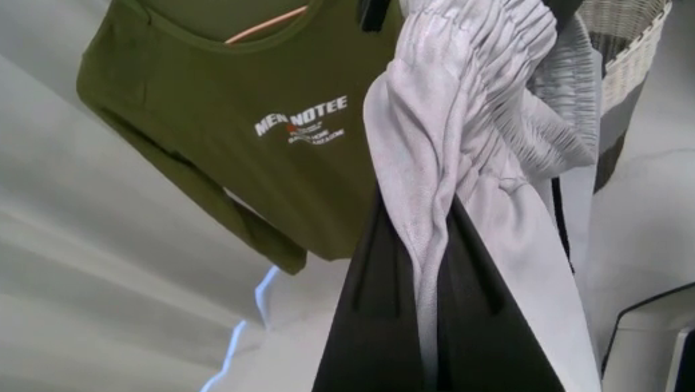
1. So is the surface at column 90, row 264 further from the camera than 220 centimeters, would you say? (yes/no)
no
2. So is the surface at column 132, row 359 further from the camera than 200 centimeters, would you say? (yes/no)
no
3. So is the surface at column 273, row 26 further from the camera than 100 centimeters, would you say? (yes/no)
no
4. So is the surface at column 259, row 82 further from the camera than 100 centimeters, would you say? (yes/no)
no
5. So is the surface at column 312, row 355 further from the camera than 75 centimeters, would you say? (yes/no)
yes
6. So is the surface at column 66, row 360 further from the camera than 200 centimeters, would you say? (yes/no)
no
